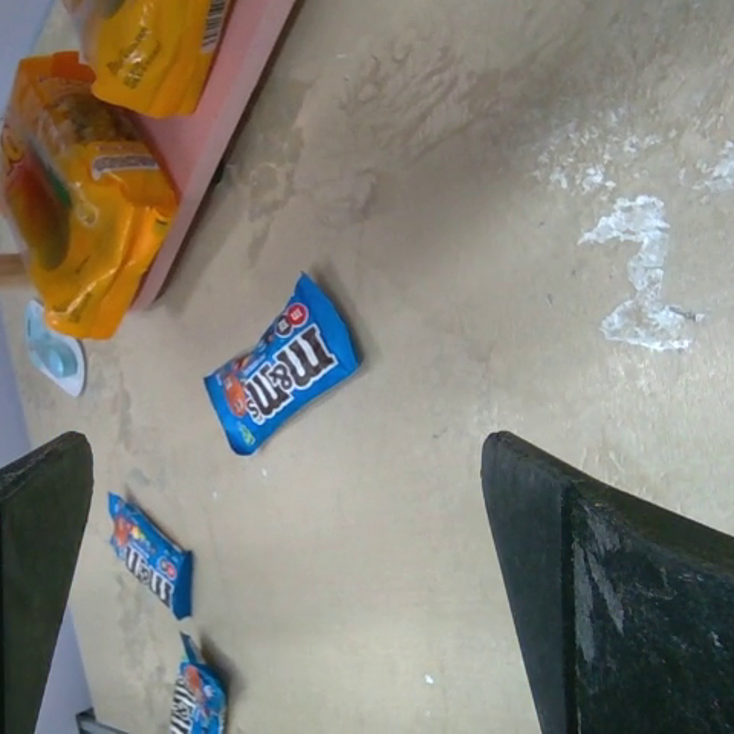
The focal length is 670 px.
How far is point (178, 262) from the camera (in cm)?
50.2
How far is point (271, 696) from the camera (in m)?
0.488
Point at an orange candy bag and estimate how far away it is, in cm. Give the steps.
Position in the image: (84, 190)
Edge pixels: (30, 58), (129, 304)
Apparent span = sqrt((129 - 30)^2 + (304 - 58)^2) = 265 px
Real span: about 17.7 cm
Depth = focal length * real span / apparent span = 670 * 17.7 / 265 = 44.8 cm
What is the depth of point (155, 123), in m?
0.444
